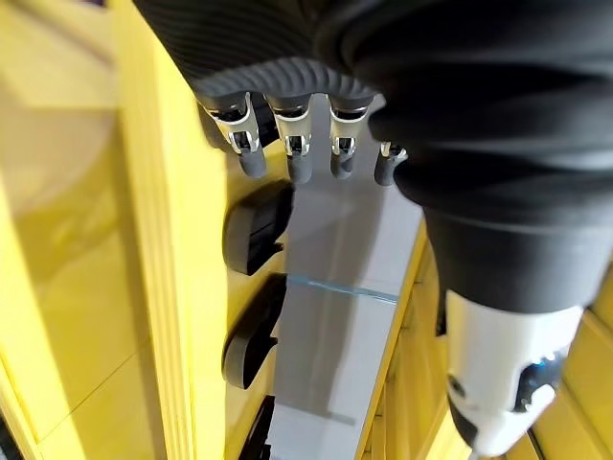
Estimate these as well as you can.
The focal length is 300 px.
- From where this photo was taken, how far away is pixel 354,127? Round it.
- 16 cm
- Tell me how far into the scene pixel 41,131 sits, measured from the camera. Round it.
- 46 cm
- Which object lies further away from the lens, pixel 519,371 or pixel 38,339?
- Pixel 38,339
- What is the distance between the camera and pixel 148,283? Round it.
- 31 cm
- Checking: how far is pixel 545,194 from my camera right now? Round it.
- 5 cm
